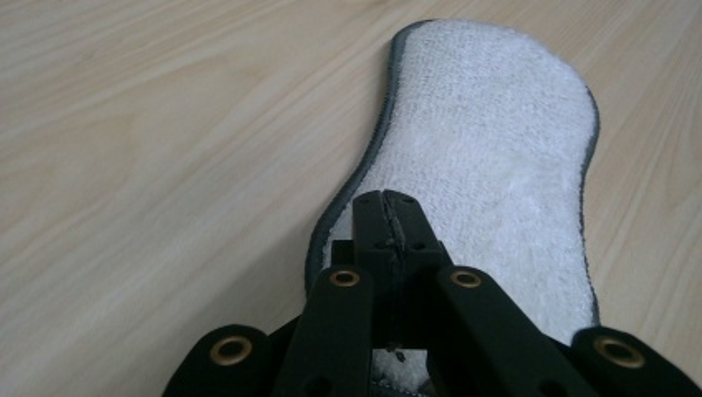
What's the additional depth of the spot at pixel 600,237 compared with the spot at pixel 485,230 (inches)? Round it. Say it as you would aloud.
One inch.
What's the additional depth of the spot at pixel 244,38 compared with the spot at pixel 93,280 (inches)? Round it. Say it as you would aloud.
Two inches.
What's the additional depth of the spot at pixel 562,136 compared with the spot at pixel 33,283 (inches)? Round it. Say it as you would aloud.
Two inches.
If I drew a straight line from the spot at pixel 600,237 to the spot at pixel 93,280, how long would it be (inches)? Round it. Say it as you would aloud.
Seven inches.
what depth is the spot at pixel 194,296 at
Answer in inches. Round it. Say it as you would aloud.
Four inches.
